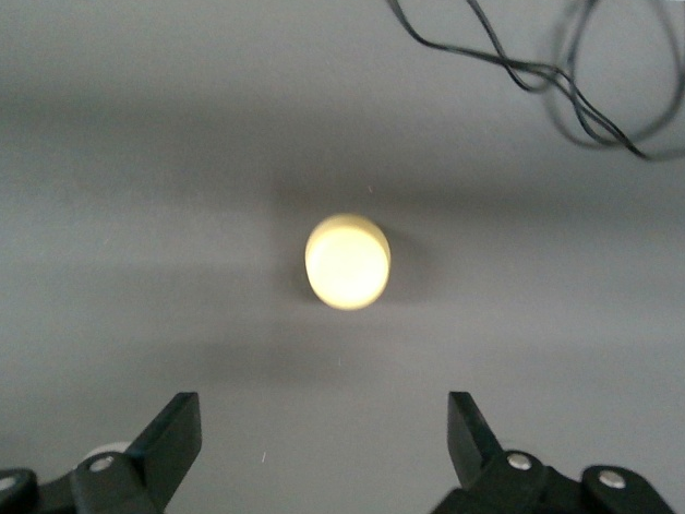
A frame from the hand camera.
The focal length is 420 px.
Does pixel column 323, row 238 sit beyond the 29in mark from the camera? Return a boolean. -> False
Distance of pixel column 436, row 485 from the lens? Use a full sentence. -> The scene depth at pixel column 436, row 485 is 16.0in.
What's the depth to pixel column 475, row 288? Use a full sentence. -> The estimated depth of pixel column 475, row 288 from the camera is 15.2in.
How far does pixel column 476, row 163 lie from the point of view of this shot? Use a full sentence. -> The camera sees pixel column 476, row 163 at a depth of 14.7in.
How far back from the lens is pixel column 569, row 345? Use a full sentence. -> The distance from the camera to pixel column 569, row 345 comes out to 15.4in.
Along the viewing direction, how far away is pixel column 236, row 11? Use a full sentence. -> Relative to the camera, pixel column 236, row 11 sits at a depth of 14.2in.
Measure the straight-line distance from pixel column 475, row 288 to pixel column 323, row 238. Use a full sentence. -> Pixel column 475, row 288 and pixel column 323, row 238 sit about 6.5in from each other.
Estimate, in the real 3D scene, the distance from pixel column 236, row 11 to pixel column 436, row 485. Use a full sentence. -> Going straight from pixel column 236, row 11 to pixel column 436, row 485 covers 18.6in.
